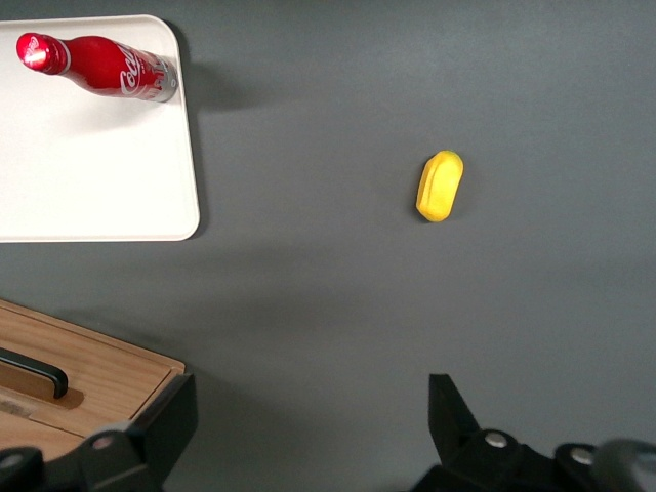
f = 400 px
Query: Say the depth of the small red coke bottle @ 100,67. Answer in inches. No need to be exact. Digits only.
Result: 14
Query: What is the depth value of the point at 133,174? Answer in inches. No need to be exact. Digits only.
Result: 20
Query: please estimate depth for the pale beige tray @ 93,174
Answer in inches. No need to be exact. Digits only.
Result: 20
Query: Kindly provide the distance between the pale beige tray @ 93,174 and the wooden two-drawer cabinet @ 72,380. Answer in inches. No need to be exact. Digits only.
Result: 10
